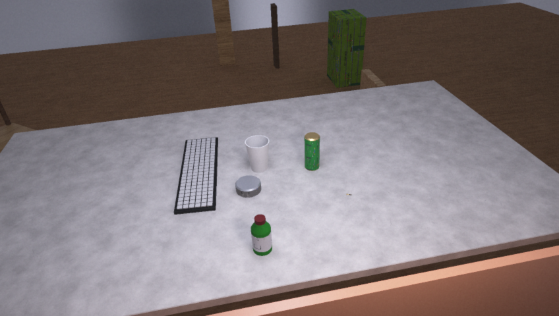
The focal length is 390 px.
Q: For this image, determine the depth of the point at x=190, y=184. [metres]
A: around 1.34 meters
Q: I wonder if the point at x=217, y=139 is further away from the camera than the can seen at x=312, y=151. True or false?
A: true
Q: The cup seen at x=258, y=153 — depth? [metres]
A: around 1.35 meters
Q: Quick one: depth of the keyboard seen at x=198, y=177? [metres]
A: around 1.37 meters
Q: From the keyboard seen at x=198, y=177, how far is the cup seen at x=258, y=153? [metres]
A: around 0.23 meters
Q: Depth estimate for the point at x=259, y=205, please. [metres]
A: around 1.26 meters
